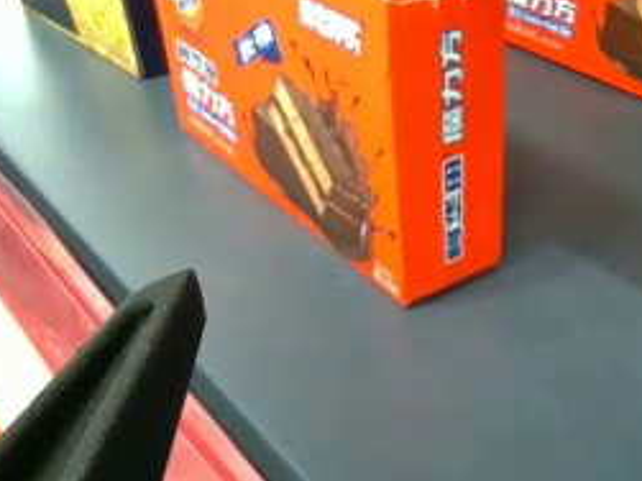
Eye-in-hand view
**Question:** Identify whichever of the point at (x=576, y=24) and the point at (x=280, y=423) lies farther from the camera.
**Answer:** point at (x=576, y=24)

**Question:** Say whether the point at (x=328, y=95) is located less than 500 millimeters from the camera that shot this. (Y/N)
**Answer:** Y

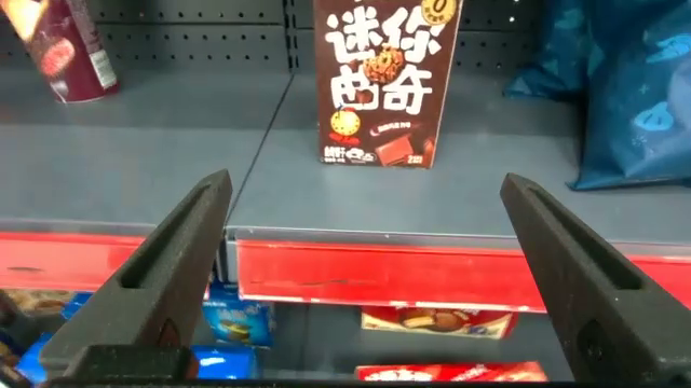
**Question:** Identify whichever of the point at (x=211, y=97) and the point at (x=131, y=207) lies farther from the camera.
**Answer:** point at (x=211, y=97)

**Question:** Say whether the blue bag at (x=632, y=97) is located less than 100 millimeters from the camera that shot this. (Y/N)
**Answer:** N

